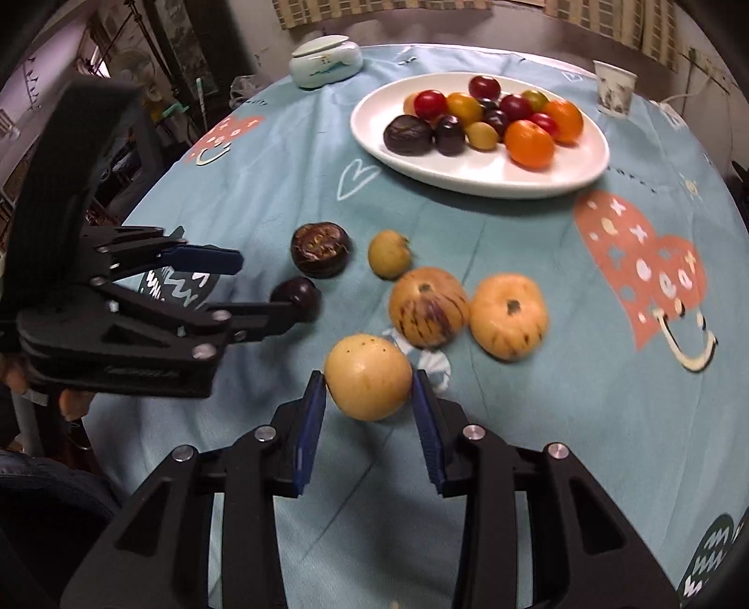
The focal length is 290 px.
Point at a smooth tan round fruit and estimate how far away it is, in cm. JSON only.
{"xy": [368, 373], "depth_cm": 10.6}
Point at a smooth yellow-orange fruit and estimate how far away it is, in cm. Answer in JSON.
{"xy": [427, 307], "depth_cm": 13.3}
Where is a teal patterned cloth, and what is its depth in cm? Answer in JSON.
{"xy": [370, 536], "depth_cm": 11.3}
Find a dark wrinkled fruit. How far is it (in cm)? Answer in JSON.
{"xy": [409, 134], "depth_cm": 21.2}
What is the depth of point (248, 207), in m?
0.252
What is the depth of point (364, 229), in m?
0.204
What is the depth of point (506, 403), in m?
0.133
